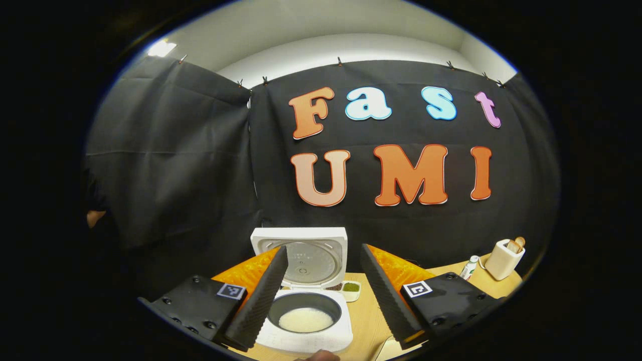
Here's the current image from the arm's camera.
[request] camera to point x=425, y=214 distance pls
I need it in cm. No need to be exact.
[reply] 65cm.
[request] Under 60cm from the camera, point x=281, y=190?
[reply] No.
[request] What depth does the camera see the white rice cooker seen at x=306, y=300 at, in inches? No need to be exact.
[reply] 14in.
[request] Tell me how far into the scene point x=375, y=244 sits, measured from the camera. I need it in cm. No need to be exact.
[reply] 74cm.
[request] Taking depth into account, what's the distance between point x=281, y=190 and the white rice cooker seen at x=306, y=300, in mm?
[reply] 714mm.
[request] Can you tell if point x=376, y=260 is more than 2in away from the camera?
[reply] Yes.
